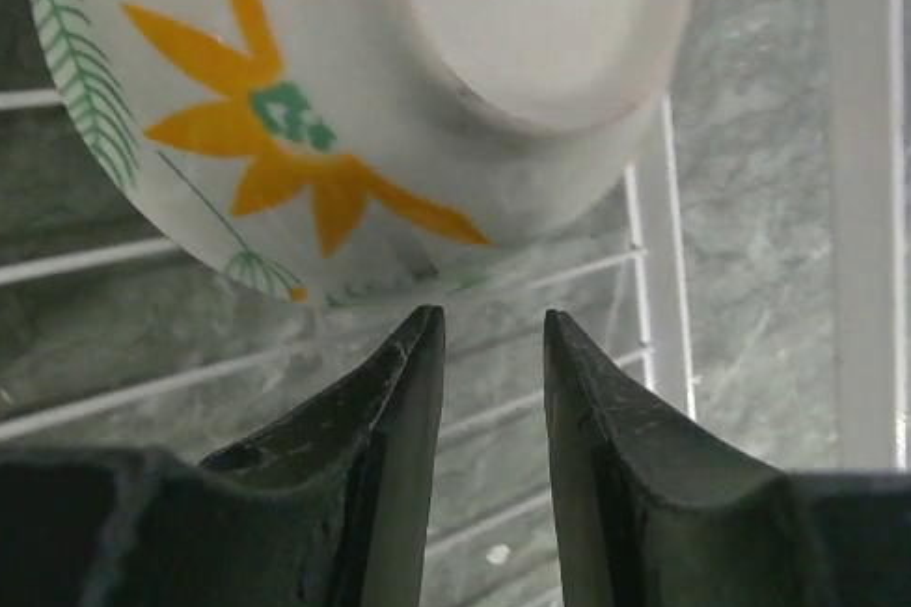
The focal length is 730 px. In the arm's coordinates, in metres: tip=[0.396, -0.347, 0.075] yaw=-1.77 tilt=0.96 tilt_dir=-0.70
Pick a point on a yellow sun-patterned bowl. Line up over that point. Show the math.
Yellow sun-patterned bowl: pixel (358, 23)
Spot straight below the gripper: (383, 291)
Error right in the picture ≈ -0.046 m
Error up in the picture ≈ 0.048 m
Picture right, in the arm's axes = (cos(yaw), sin(yaw)) = (cos(-1.77), sin(-1.77)) = (-0.198, -0.980)
Picture up, in the arm's axes = (-sin(yaw), cos(yaw)) = (0.980, -0.198)
Move = error right * picture right + error up * picture up = -0.046 * (-0.198, -0.980) + 0.048 * (0.980, -0.198) = (0.056, 0.036) m
New position = tip + move = (0.396, -0.347) + (0.056, 0.036) = (0.452, -0.311) m
Length of the move = sqrt(0.056^2 + 0.036^2) = 0.067 m
Lined up before the move (within 0.02 m)? 0.067 >= 0.02, so no
